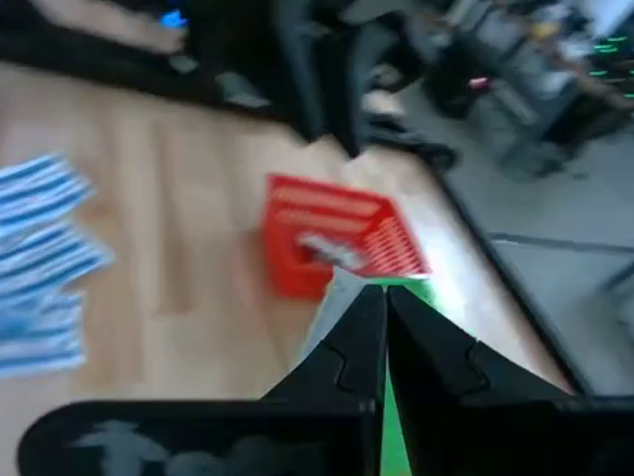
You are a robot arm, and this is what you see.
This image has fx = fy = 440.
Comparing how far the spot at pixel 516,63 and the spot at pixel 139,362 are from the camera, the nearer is the spot at pixel 139,362.
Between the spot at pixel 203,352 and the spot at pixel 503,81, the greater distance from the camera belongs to the spot at pixel 503,81.
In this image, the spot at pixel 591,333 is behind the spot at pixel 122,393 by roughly 6.7 feet.
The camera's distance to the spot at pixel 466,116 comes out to 12.1 feet.
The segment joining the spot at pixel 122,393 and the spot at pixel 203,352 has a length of 0.2 feet.
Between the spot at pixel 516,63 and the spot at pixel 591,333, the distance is 7.2 feet.
